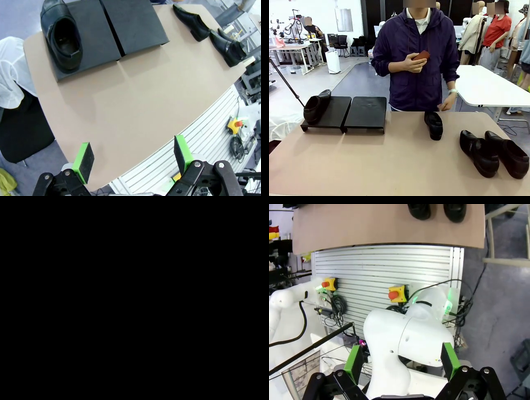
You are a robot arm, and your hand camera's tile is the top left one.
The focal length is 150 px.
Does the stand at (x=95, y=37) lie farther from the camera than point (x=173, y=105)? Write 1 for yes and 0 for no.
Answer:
0
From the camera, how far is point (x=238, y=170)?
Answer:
Relative to the camera, point (x=238, y=170) sits at a depth of 29.5in.
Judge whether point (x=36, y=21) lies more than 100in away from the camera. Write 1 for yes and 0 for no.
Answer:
0
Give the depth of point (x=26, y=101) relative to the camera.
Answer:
Relative to the camera, point (x=26, y=101) sits at a depth of 32.3in.
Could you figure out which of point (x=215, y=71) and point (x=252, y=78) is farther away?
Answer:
Of point (x=215, y=71) and point (x=252, y=78), the more remote from the camera is point (x=252, y=78).
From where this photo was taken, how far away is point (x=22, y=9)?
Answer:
From the viewpoint of this photo, point (x=22, y=9) is 54.1in away.
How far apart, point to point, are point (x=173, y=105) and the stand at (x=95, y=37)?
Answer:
The straight-line distance between point (x=173, y=105) and the stand at (x=95, y=37) is 14.8in.
